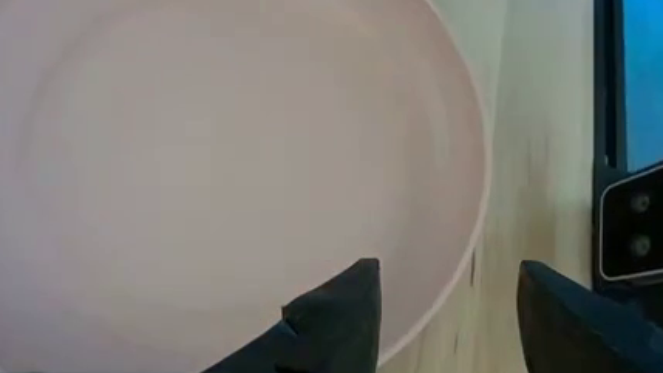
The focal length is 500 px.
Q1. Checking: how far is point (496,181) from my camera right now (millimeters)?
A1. 217 mm.

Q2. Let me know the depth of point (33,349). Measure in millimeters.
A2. 159 mm.

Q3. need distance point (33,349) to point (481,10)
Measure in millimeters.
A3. 234 mm.

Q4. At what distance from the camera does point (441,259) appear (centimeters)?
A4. 18.3 cm.

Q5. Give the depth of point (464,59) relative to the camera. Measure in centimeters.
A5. 20.2 cm.

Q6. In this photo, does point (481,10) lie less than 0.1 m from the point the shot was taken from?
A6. No.

